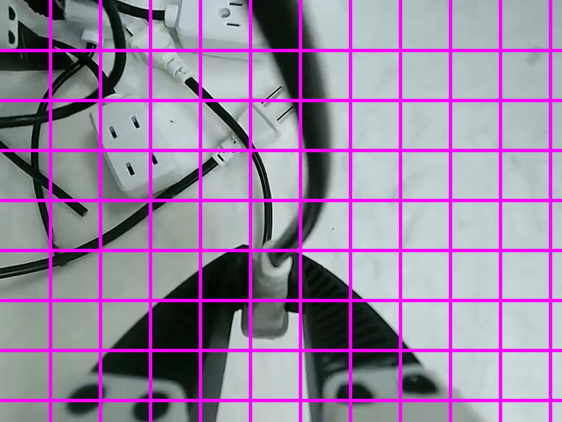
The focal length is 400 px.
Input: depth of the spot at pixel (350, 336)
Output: Approximately 0.093 m
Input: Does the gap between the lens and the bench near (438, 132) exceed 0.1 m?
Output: Yes
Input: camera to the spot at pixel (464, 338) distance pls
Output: Approximately 0.193 m
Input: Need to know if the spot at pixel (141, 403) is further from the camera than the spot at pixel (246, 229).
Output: No
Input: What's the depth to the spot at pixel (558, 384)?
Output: Approximately 0.188 m
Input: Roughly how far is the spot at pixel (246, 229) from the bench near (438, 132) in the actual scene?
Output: Approximately 0.115 m
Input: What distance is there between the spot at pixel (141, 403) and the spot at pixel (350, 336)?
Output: Approximately 0.047 m
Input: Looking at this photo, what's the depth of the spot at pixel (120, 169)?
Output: Approximately 0.196 m
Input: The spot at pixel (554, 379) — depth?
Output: Approximately 0.188 m
